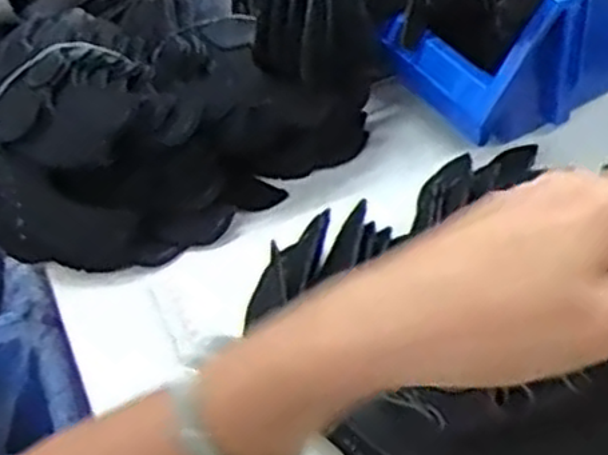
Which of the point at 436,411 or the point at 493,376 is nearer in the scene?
the point at 493,376

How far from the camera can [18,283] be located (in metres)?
0.873

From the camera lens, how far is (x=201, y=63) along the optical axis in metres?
0.617

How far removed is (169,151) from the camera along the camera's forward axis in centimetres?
58.6

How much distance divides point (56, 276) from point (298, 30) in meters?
0.227

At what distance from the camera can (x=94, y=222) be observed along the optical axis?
1.924ft

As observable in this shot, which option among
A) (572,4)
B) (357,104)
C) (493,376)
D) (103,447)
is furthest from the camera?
(357,104)

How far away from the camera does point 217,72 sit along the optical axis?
0.607 metres

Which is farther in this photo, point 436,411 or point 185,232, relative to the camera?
point 185,232

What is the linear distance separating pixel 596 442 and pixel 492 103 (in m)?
0.259

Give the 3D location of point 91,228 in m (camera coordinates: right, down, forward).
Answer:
(-0.137, 0.000, 0.587)

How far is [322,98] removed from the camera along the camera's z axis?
596 mm

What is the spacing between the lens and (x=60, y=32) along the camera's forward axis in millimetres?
660

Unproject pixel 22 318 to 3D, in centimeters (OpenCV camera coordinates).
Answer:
(-25.7, 8.2, 83.9)

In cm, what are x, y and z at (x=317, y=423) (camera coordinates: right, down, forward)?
(0.5, 6.9, 31.5)

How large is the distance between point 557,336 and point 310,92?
36.2 centimetres

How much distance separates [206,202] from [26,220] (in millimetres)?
116

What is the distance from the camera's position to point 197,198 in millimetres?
593

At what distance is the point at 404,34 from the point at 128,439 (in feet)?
1.374

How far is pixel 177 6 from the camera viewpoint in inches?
26.25

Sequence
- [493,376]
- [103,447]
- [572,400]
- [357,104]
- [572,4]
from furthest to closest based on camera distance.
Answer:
[357,104] > [572,4] > [572,400] > [103,447] > [493,376]

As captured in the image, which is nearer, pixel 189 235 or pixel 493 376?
pixel 493 376

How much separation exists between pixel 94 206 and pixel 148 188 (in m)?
0.036
